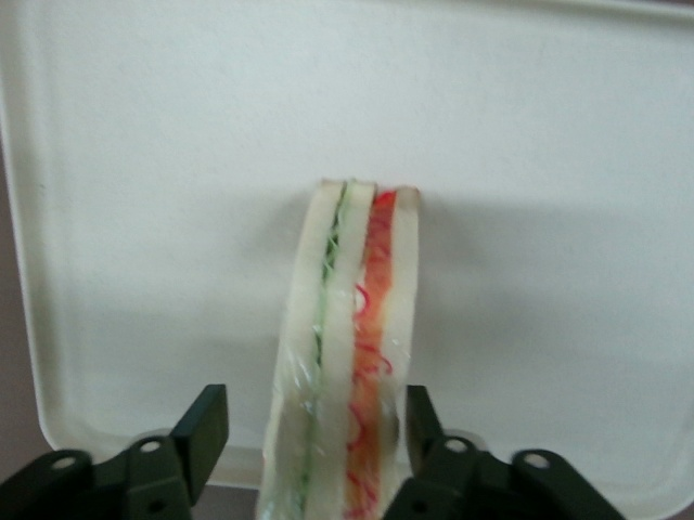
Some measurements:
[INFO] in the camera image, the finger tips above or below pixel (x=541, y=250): below
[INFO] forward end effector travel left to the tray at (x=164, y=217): 5.6 centimetres
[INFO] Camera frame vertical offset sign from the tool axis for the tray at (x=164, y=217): up
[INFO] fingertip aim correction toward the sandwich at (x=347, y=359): right: 1.1 centimetres, up: 2.2 centimetres
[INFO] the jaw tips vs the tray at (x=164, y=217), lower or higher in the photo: lower
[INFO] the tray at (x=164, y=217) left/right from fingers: left: 7.9 centimetres
